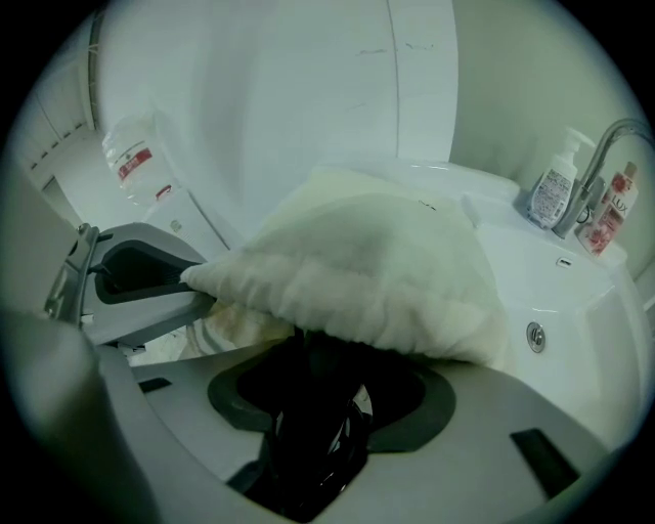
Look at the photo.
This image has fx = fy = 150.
The range from the camera to point <204, 143> is 36 cm.
Point <334, 139> sits 25 cm from the camera.
The estimated depth of point <309, 132> from the camera is 26 cm.
The distance from the camera to point <391, 136> comes out to 21 cm.
Measured in 3D, the distance from point <285, 156> to point <309, 132> is 9 cm.
The depth at point <216, 163> is 41 cm.
The camera sees point <285, 156> at a depth of 32 cm.
